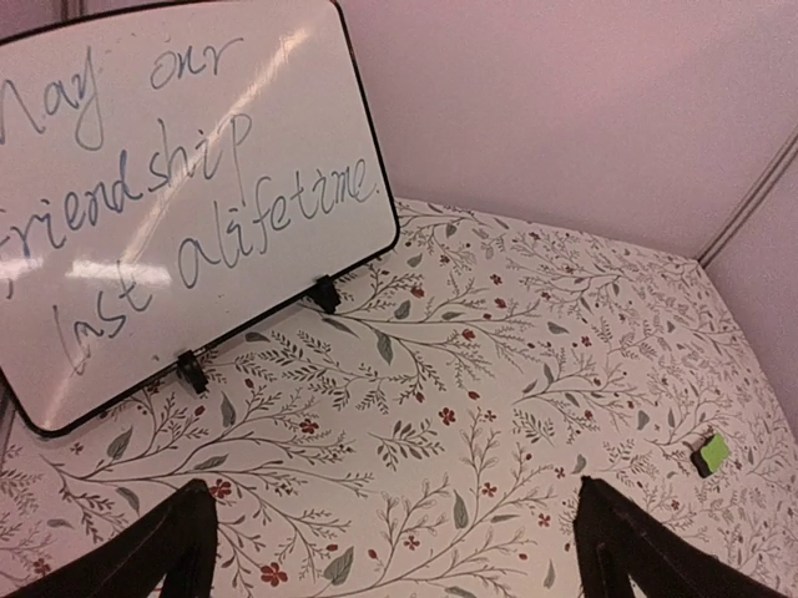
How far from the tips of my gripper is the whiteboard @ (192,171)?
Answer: 311 millimeters
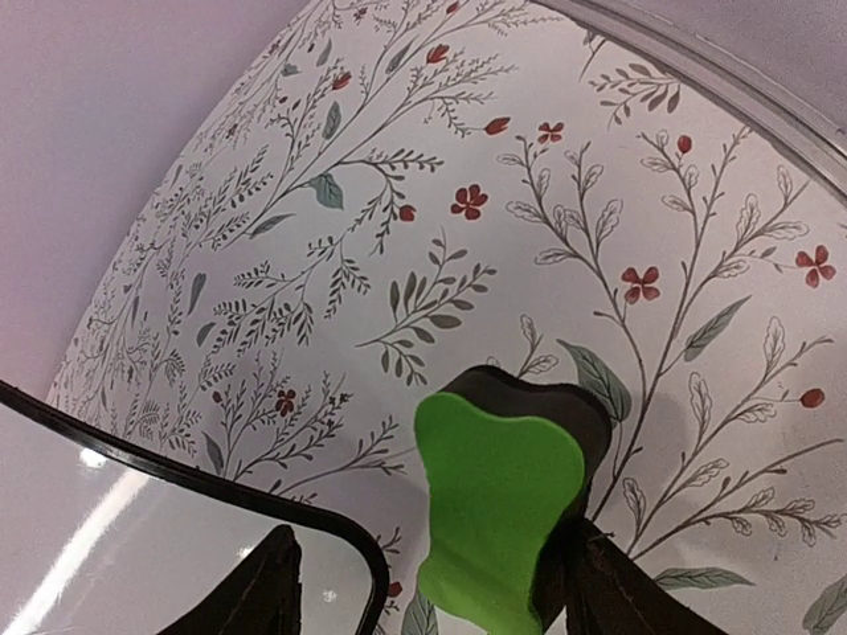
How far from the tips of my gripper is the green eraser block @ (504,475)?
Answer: 29 millimeters
